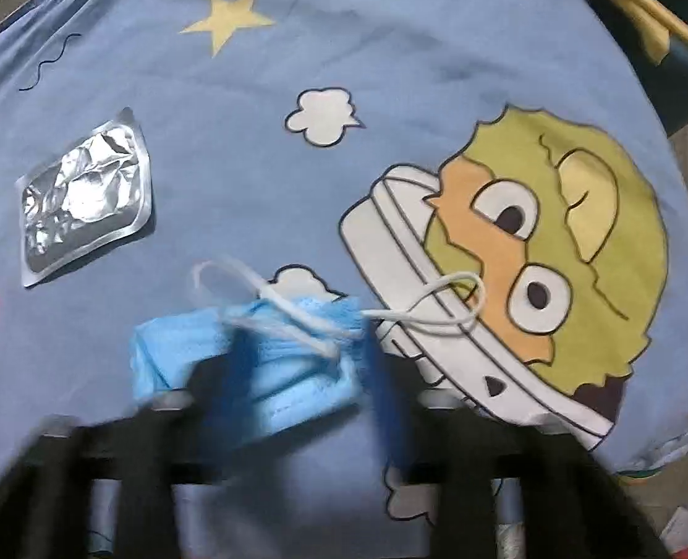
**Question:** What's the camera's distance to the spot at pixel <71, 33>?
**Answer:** Approximately 17.2 centimetres.

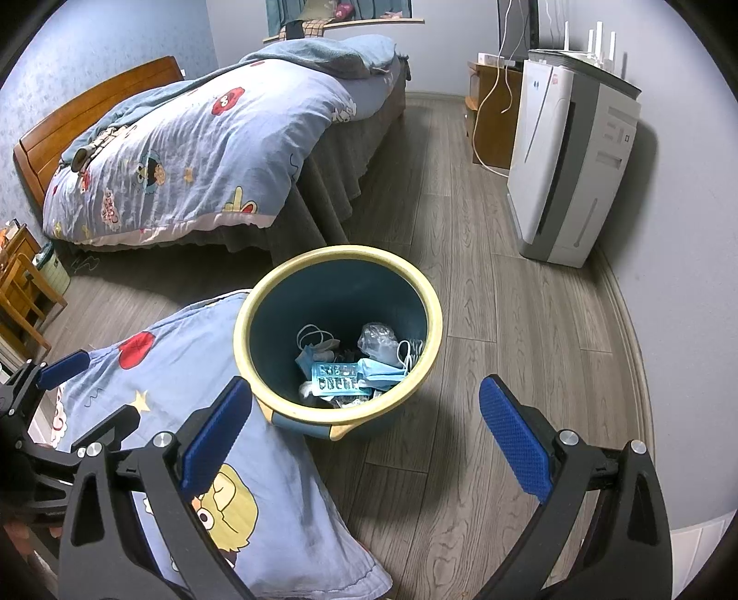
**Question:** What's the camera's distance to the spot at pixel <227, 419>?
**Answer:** Approximately 8.5 centimetres.

